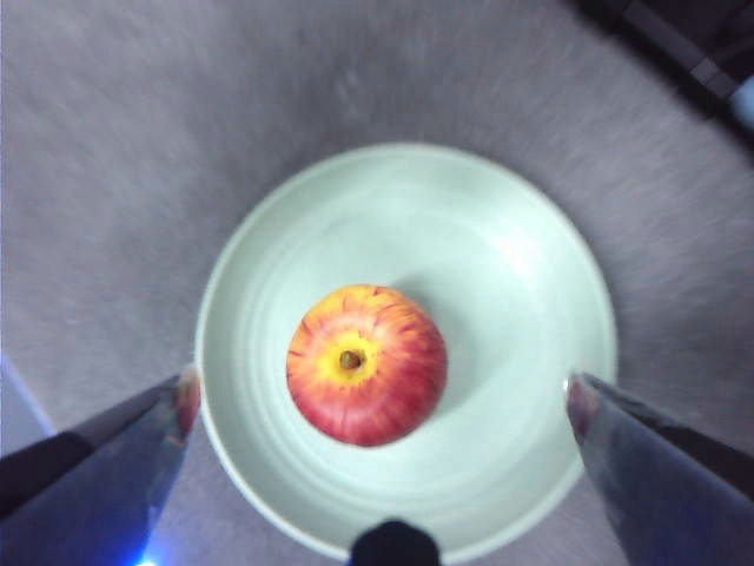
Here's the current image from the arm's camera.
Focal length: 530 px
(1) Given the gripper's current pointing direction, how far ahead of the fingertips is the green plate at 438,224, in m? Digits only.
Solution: 0.157
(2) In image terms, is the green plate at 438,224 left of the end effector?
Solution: No.
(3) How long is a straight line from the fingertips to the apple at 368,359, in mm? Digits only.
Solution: 75
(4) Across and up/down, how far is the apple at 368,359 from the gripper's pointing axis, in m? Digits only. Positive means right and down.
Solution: -0.007, 0.031
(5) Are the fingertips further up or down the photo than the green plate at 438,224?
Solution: Down.
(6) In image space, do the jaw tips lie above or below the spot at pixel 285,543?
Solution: Above.
